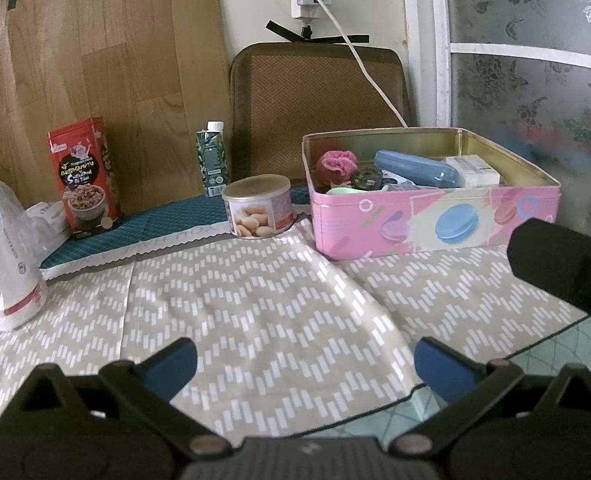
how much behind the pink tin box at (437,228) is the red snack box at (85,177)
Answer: 5.6in
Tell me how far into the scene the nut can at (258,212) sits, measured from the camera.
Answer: 15.9in
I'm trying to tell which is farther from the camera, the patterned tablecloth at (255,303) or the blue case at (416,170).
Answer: the blue case
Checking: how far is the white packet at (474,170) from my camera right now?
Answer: 18.7in
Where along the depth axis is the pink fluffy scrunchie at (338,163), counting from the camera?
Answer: 20.0in
